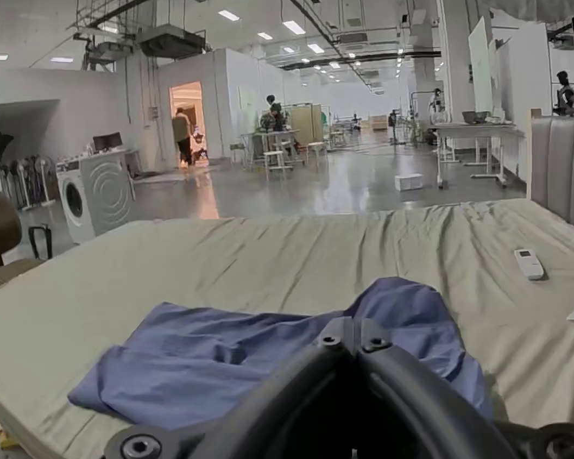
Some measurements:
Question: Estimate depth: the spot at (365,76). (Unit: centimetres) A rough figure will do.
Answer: 683 cm

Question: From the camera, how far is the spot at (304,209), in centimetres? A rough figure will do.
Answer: 329 cm

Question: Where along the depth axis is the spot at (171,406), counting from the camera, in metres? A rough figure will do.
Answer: 0.42 m

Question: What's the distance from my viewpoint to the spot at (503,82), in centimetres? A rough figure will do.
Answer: 298 cm

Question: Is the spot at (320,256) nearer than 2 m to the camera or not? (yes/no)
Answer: yes

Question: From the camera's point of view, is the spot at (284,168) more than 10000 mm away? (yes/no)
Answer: no

